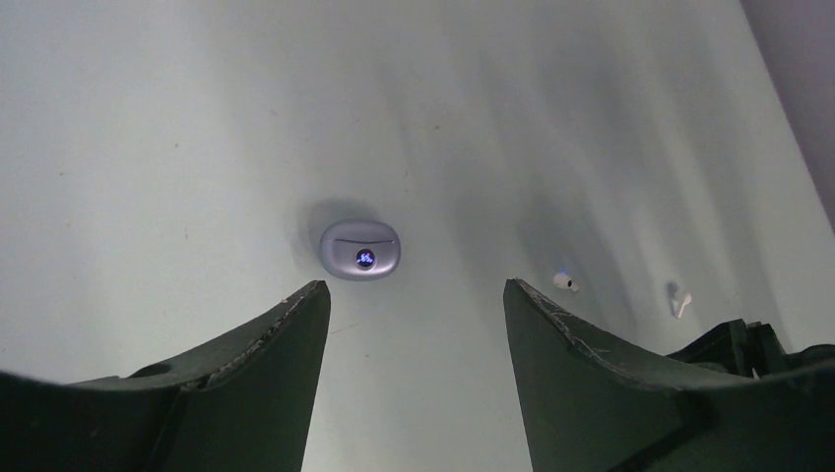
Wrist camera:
Prompt: What's the forward offset of the closed pale purple charging case at (x=360, y=250) from the fingertips along the tool axis? Measure in centimeters.
Response: Roughly 11.7 cm.

Prompt: Determine the left-right offset of the closed pale purple charging case at (x=360, y=250) from the fingertips. Measure in centimeters.
Response: From here, 4.3 cm left.

